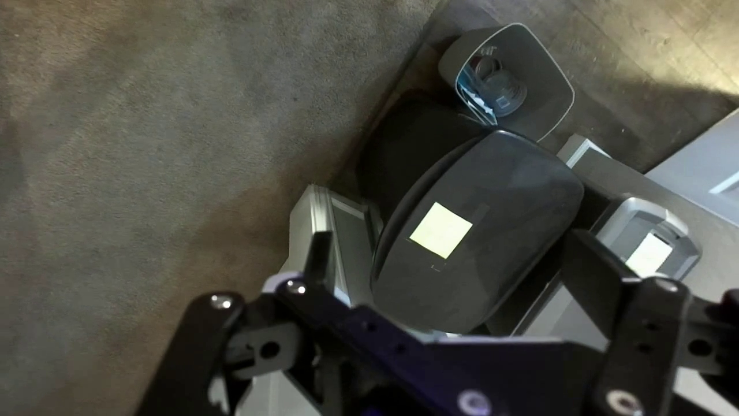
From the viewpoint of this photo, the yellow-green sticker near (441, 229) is 70 cm away.
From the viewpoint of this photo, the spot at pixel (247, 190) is 123 cm away.
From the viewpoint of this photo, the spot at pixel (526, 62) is 93 cm away.
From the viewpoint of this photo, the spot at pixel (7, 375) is 138 cm away.
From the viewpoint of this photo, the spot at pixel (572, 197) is 70 cm away.
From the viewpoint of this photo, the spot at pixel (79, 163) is 113 cm away.
